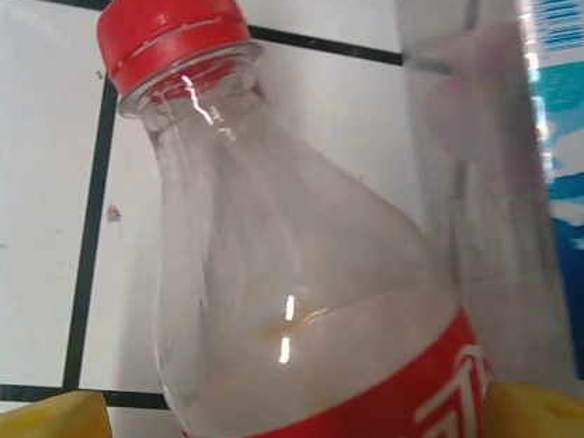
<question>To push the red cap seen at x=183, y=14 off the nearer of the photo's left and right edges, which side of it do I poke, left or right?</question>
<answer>Right.</answer>
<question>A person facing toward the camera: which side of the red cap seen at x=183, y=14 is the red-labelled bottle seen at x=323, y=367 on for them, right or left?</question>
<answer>Left.</answer>
